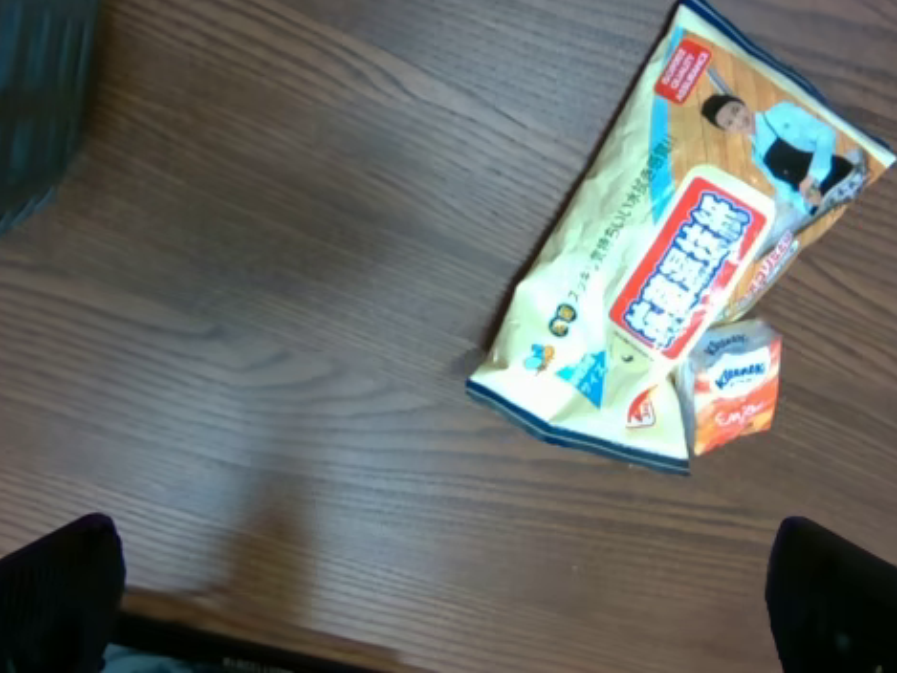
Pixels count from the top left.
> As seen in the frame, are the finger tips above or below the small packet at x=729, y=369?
below
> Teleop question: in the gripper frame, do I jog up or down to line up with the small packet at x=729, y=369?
down
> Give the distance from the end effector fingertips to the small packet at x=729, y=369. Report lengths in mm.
approx. 297 mm
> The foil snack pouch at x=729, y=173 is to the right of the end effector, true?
yes
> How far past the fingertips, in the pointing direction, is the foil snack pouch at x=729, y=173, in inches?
approx. 10.0 in
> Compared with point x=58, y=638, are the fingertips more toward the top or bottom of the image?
top
